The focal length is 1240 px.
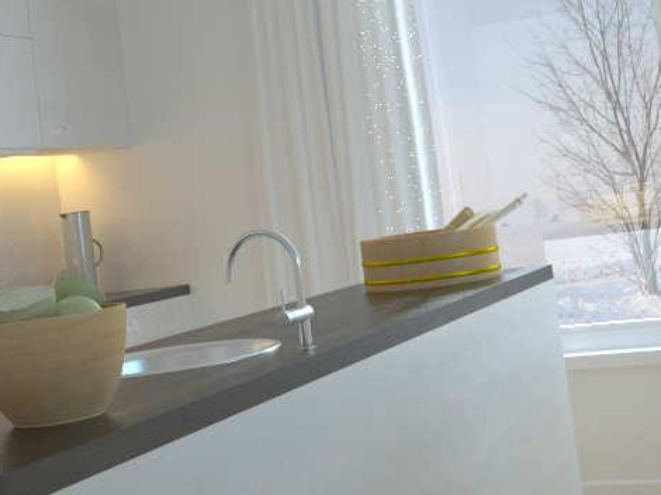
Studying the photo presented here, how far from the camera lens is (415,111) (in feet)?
15.4

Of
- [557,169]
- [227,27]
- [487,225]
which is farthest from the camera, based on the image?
[227,27]

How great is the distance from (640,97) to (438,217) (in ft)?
2.87

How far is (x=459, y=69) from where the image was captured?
4.76 meters

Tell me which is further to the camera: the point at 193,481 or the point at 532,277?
the point at 532,277

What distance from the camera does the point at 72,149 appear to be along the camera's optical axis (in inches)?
198

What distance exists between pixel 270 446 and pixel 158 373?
291 millimetres

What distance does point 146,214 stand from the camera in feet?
17.3

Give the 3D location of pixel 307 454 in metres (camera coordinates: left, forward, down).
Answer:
(0.04, 2.01, 0.33)

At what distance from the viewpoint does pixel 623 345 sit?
4.56 m

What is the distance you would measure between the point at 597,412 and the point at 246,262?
151 centimetres

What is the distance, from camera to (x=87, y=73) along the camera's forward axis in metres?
5.04

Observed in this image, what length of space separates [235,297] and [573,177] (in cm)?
146

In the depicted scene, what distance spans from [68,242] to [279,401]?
3393mm

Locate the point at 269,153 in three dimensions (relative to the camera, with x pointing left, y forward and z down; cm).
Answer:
(24, 496, -37)

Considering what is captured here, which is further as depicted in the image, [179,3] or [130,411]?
[179,3]

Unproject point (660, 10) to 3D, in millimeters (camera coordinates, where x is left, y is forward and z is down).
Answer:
(-1198, 4421, -858)

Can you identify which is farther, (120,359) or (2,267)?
(2,267)

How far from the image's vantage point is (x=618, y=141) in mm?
4537

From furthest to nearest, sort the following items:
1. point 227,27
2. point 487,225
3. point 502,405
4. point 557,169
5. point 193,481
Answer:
point 227,27
point 557,169
point 487,225
point 502,405
point 193,481

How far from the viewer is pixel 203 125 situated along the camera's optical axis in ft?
16.8

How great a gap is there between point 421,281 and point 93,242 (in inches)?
97.7

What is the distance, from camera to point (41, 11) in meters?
4.79
